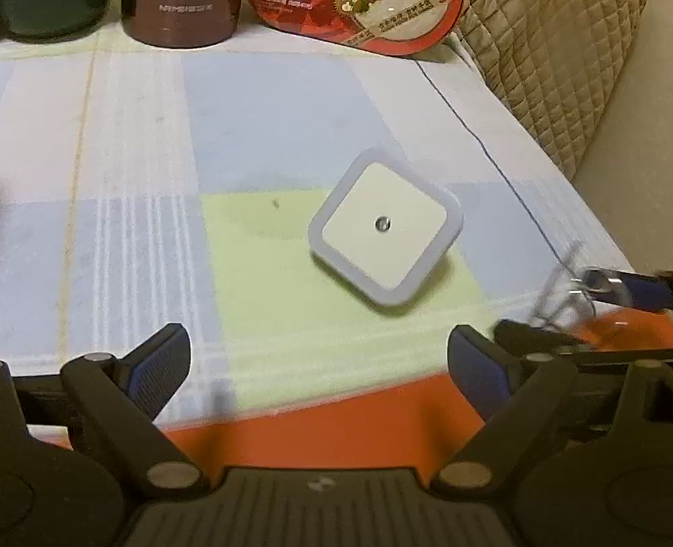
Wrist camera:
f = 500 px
<question>Give me the depth of the spot at 353,49. Use mm. Roughly is fine.</question>
<answer>436 mm.</answer>
<question>Distance of the spot at 604,172 from the lens, in mm? Roughly is fine.</question>
<answer>826 mm.</answer>
<question>Let me know the depth of the spot at 515,303. Use mm. Roughly is fine.</question>
<answer>282 mm.</answer>
<question>Give the depth of the spot at 663,243 relative to the camera. Use mm. Roughly is fine.</question>
<answer>735 mm.</answer>
